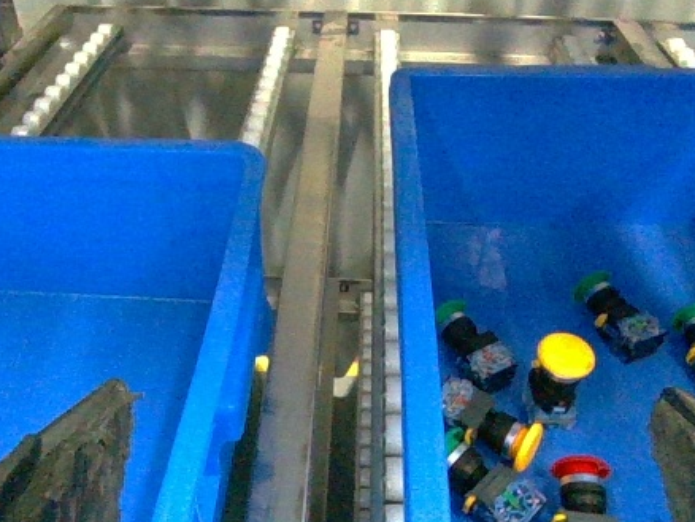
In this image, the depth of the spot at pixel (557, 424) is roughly 483 millimeters.
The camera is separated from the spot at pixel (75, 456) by 81 millimeters.
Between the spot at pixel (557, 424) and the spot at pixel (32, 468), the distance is 462 millimeters.
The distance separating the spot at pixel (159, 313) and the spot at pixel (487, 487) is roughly 312 millimeters.
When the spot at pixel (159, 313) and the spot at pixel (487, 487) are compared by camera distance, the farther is the spot at pixel (159, 313).
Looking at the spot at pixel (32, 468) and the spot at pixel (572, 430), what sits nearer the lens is the spot at pixel (32, 468).
